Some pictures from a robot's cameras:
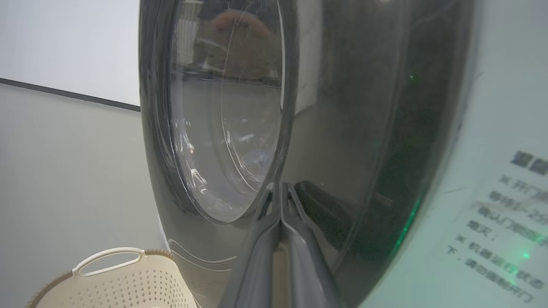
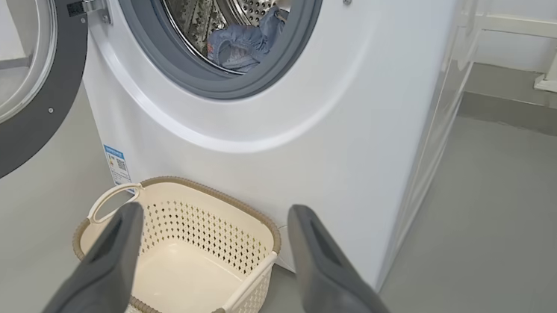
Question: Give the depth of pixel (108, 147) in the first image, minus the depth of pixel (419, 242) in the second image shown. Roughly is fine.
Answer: 17 centimetres

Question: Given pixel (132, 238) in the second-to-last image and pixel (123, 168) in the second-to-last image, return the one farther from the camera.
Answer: Pixel (123, 168) in the second-to-last image

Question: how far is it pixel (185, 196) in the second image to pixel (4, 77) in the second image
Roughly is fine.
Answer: Approximately 33 centimetres

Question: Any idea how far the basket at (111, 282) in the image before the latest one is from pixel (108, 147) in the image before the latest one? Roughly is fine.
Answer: Approximately 71 centimetres

